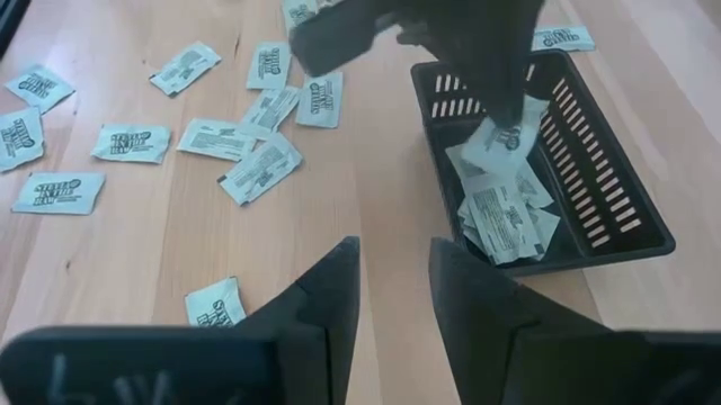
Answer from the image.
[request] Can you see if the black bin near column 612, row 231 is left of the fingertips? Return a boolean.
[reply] False
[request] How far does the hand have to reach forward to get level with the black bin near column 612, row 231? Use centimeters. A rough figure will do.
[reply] 11
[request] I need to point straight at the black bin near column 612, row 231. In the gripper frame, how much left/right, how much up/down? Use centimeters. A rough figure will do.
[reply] right 15, down 4
